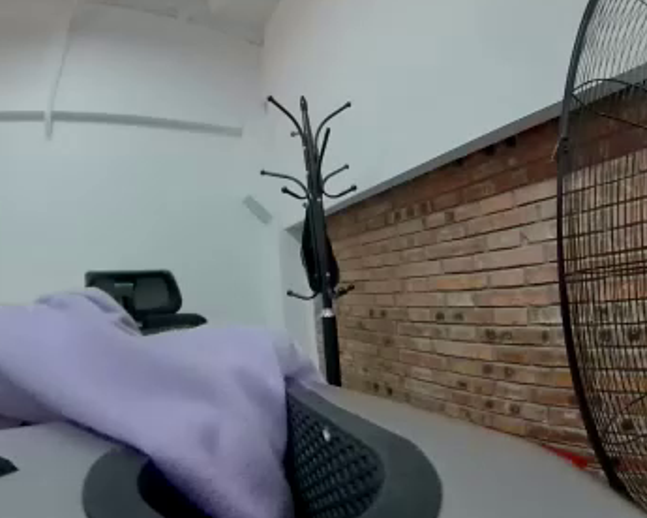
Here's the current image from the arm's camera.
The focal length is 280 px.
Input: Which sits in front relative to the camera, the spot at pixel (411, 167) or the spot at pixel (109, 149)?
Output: the spot at pixel (411, 167)
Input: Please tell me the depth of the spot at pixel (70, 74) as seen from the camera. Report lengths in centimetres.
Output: about 110.7 centimetres
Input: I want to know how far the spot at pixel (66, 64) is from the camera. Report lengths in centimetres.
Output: about 108.8 centimetres
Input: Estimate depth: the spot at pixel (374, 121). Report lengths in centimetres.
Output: about 106.2 centimetres
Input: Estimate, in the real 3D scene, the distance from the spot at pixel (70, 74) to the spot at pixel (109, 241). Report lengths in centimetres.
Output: about 115.2 centimetres
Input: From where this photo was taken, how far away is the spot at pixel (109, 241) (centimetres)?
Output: about 124.8 centimetres
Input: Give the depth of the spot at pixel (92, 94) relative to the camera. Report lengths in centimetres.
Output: about 119.8 centimetres
